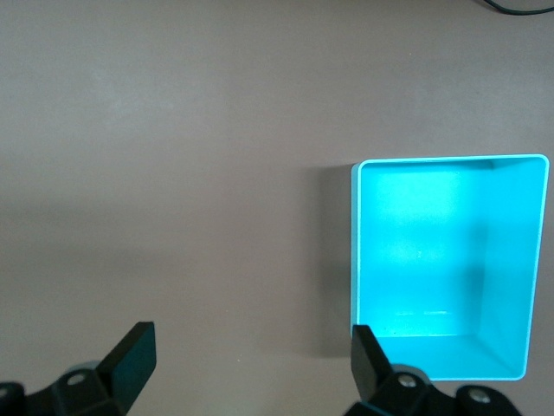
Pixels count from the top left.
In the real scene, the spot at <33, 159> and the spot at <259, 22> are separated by 42.3 cm, point to point.
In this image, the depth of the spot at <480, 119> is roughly 51.1 cm.
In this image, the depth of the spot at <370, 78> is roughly 50.6 cm.
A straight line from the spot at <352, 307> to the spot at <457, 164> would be 27.8 cm long.
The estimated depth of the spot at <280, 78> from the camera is 51.0 cm.
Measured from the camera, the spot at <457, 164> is 52.2 cm away.
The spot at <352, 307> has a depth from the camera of 52.6 cm.
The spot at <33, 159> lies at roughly 54.3 cm from the camera.
